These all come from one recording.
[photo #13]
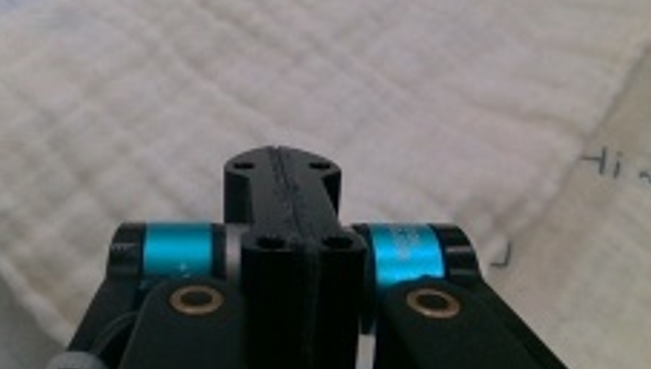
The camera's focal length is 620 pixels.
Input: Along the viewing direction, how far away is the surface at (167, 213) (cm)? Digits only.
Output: 12.6
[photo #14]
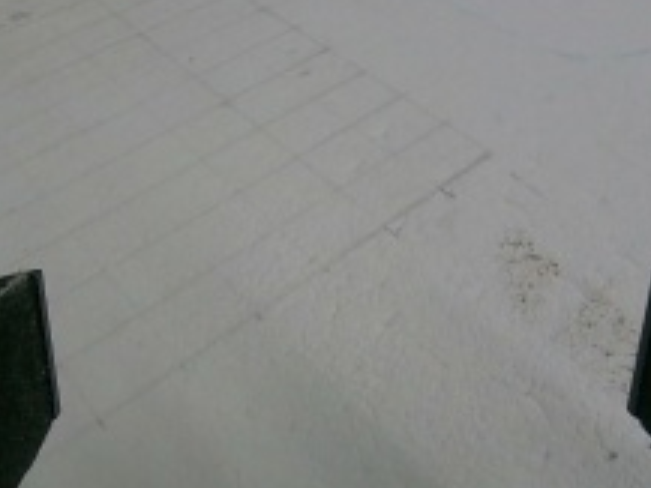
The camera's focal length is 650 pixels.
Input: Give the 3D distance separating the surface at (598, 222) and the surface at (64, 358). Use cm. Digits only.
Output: 15.3
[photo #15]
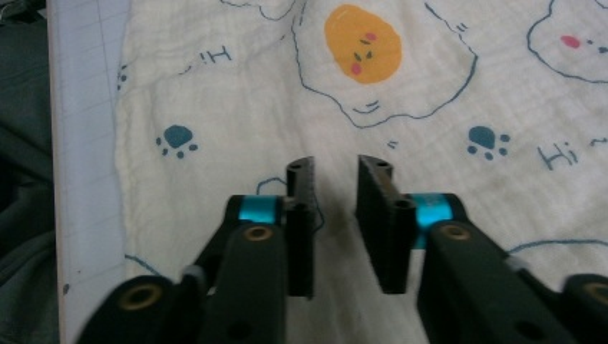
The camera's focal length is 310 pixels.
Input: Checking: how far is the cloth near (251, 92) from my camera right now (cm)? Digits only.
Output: 13.8
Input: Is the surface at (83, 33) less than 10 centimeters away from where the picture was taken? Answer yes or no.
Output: no
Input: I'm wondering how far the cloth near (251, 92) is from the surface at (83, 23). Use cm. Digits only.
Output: 11.3
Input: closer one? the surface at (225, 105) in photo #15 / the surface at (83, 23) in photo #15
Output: surface at (225, 105) in photo #15
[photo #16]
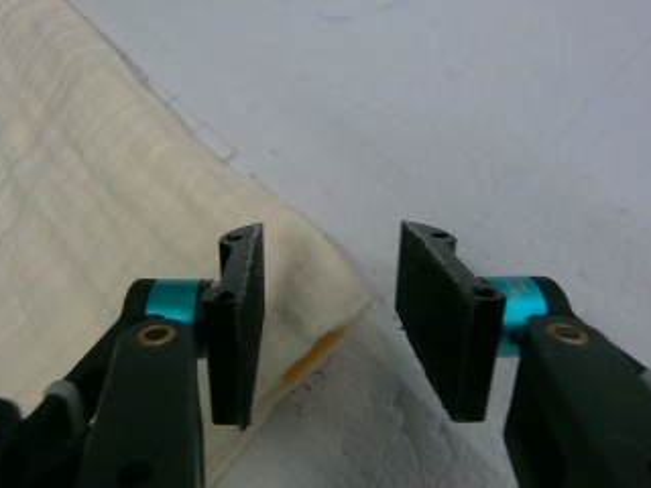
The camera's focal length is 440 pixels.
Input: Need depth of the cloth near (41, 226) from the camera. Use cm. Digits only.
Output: 14.9
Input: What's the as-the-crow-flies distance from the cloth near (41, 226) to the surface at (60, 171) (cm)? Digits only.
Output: 2.3
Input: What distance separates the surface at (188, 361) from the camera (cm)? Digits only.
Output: 5.9
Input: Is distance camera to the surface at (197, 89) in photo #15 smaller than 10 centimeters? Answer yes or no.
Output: no
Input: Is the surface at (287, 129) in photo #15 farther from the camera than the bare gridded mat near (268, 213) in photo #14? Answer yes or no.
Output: no
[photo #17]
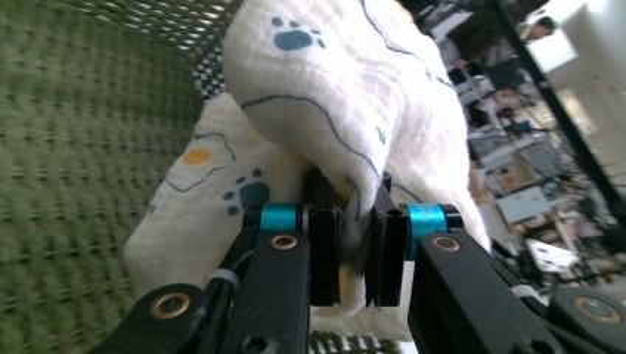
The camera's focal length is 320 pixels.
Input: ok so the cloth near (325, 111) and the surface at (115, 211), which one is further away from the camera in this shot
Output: surface at (115, 211)
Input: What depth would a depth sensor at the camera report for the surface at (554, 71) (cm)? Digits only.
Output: 442.8
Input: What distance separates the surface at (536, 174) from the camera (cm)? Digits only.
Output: 403.4
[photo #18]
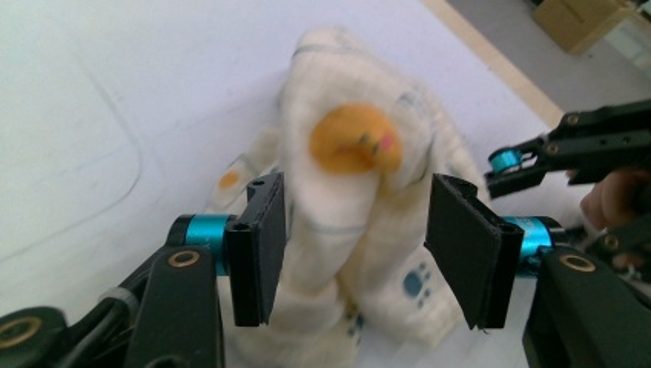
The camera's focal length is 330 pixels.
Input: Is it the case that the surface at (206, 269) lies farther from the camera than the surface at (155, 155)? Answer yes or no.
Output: no
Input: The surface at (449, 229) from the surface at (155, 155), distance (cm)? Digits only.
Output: 13.7
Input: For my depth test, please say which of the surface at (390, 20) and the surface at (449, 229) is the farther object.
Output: surface at (390, 20)
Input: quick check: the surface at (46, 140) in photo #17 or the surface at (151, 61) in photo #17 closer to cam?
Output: surface at (46, 140) in photo #17
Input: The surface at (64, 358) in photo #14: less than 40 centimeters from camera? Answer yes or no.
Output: yes
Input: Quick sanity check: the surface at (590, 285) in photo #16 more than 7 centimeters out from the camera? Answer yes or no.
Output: yes
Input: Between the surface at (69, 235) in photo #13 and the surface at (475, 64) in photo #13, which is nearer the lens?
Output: surface at (69, 235) in photo #13
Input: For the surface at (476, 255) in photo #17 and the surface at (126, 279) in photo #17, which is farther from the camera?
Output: surface at (126, 279) in photo #17
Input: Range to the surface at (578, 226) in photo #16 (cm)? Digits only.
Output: 12.1
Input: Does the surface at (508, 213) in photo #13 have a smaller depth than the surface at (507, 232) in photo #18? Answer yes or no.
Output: no
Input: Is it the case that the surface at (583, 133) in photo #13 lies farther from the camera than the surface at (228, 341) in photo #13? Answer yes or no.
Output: yes
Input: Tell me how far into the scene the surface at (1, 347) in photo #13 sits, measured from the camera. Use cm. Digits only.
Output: 11.3
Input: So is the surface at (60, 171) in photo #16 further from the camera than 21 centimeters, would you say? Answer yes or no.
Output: no
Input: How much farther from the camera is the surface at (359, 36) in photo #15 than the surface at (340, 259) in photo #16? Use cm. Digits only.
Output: 2.1
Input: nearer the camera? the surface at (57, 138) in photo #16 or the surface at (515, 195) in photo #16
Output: surface at (515, 195) in photo #16
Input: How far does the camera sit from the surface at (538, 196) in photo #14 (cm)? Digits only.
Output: 20.2
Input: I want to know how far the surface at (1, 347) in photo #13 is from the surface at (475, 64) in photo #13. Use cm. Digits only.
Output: 15.1
